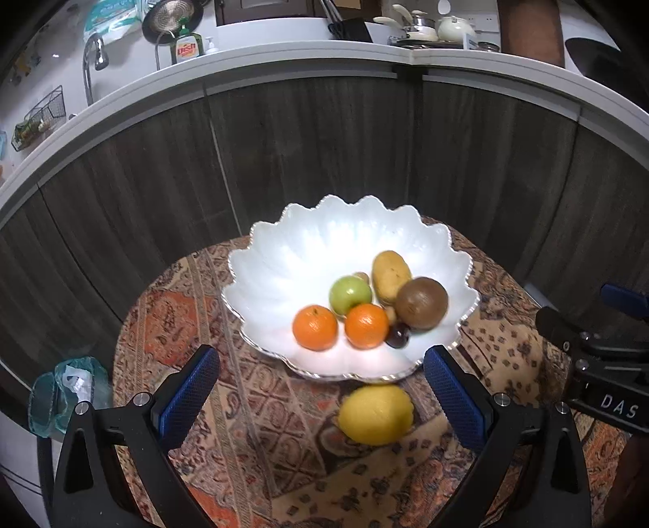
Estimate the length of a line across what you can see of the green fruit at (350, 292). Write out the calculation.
Real size ≈ 4.5 cm
Edge pixels: (329, 303), (367, 284)
Size in pixels = sqrt((367 - 329)^2 + (303 - 284)^2) = 42 px
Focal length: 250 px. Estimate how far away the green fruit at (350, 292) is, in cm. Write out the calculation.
Distance = focal length * real size / size in pixels = 250 * 4.5 / 42 = 26.8 cm
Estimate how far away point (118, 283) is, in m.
0.43
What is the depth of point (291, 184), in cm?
48.9
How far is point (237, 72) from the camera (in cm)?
30.1
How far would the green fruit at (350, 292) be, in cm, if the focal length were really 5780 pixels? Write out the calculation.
Distance = focal length * real size / size in pixels = 5780 * 4.5 / 42 = 619.3 cm
